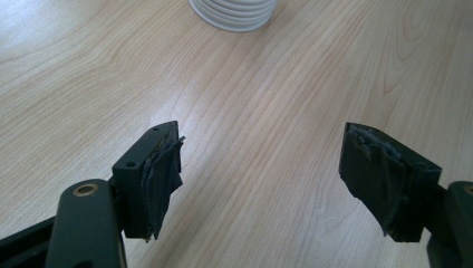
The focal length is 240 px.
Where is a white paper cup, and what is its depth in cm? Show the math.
Pixel: (233, 15)
Edge pixels: (199, 16), (270, 16)
Size in the image = 270 − 199 = 71 px
True size ≈ 5.6 cm
Distance from the camera = focal length × true size / size in the image = 240 × 5.6 / 71 = 18.9 cm
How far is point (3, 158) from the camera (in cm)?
12.7
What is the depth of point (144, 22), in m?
0.177
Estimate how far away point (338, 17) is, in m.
0.223
